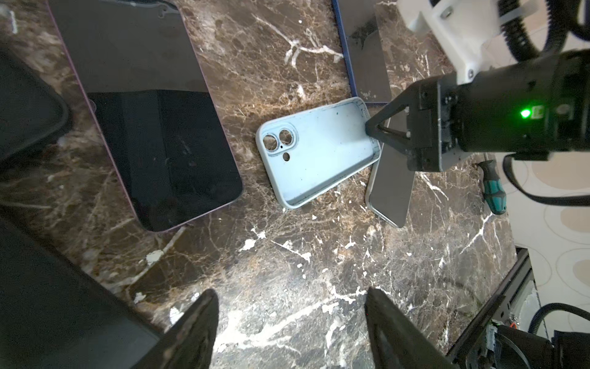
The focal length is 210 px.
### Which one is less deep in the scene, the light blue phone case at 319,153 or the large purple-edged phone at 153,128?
In the comparison between the light blue phone case at 319,153 and the large purple-edged phone at 153,128, the closer to the camera is the large purple-edged phone.

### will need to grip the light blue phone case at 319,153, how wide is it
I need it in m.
Side to side, the width of the light blue phone case at 319,153 is about 0.077 metres.

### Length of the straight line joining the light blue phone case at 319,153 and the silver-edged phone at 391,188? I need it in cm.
A straight line from the light blue phone case at 319,153 to the silver-edged phone at 391,188 would be 11.0 centimetres long.

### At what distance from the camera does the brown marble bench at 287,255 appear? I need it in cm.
The range from the camera to the brown marble bench at 287,255 is 18.2 centimetres.

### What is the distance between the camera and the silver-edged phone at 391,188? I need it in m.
From the lens, the silver-edged phone at 391,188 is about 0.255 metres away.

